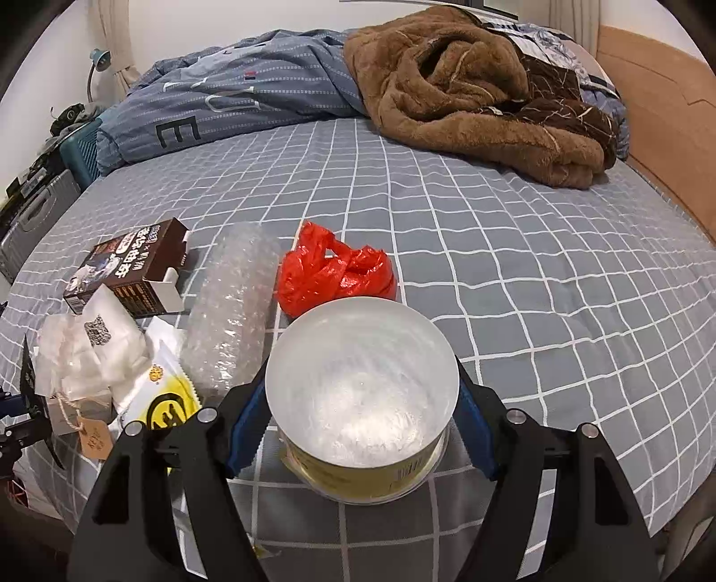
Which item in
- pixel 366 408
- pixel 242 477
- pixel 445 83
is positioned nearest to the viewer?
pixel 366 408

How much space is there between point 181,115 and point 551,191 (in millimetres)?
900

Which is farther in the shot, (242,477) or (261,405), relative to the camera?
(242,477)

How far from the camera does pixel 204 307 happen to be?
16.7cm

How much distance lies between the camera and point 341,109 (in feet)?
1.97

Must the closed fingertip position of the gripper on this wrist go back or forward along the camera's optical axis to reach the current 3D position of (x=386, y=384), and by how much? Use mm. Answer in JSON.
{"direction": "back", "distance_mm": 48}

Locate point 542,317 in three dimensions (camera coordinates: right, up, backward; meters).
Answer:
(0.151, -0.022, -0.200)

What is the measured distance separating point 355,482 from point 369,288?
110 millimetres

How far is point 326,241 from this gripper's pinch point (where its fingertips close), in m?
0.08

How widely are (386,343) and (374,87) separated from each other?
2.018ft

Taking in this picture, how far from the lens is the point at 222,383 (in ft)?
0.44

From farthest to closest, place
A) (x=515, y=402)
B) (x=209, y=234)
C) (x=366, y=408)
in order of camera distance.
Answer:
(x=209, y=234)
(x=515, y=402)
(x=366, y=408)

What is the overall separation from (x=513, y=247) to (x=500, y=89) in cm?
46.2

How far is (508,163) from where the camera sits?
38.1cm

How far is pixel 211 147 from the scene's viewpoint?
0.56 m

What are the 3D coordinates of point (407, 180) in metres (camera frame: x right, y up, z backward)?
(0.060, 0.156, -0.361)

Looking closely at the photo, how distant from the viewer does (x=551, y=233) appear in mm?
272

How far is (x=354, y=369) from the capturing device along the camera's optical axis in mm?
84

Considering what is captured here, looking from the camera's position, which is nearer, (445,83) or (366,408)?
(366,408)

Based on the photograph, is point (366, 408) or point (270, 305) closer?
point (366, 408)

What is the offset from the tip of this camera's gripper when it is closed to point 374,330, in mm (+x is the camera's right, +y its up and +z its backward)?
(2, 23, 35)

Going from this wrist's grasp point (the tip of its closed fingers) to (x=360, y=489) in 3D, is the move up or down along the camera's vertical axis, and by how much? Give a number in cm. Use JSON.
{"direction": "down", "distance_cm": 3.9}

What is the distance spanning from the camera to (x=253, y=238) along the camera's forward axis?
203mm

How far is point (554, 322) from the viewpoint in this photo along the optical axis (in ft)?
0.64

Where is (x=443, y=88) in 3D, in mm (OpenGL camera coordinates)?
(160, 415, -435)

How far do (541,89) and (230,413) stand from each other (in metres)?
0.89

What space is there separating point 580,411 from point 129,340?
34.3cm
